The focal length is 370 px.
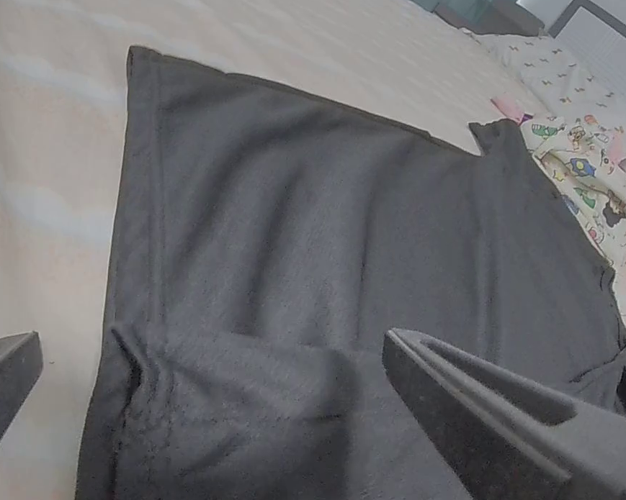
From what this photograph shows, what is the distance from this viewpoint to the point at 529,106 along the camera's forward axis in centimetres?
93.6

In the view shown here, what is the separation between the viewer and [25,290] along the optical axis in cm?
9.5

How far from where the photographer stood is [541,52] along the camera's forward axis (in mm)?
1263

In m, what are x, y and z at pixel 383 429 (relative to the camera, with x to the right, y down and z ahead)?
(0.028, 0.068, 0.144)

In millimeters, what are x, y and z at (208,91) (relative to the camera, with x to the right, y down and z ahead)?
(-56, -87, 189)

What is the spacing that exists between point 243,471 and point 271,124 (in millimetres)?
171

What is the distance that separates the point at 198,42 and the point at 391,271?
0.20 metres

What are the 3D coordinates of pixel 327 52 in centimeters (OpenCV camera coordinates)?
(2.2, -19.8, 35.3)

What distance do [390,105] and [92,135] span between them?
0.968 feet

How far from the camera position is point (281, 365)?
133 mm

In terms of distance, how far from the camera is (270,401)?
12.3 cm

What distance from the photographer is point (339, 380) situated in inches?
5.68

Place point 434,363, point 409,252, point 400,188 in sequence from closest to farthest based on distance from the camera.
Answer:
1. point 434,363
2. point 409,252
3. point 400,188

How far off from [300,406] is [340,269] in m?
0.07

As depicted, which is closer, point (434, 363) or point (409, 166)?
point (434, 363)

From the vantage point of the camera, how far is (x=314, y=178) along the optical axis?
0.676 ft

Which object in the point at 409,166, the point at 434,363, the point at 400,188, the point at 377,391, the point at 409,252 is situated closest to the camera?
the point at 434,363

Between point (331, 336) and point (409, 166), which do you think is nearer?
point (331, 336)

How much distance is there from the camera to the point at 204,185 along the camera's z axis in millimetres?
155

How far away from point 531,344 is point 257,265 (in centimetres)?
20.8

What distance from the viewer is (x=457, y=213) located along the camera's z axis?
286 mm

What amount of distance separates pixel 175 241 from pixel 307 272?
0.06 metres

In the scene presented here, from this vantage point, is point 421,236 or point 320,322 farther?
point 421,236
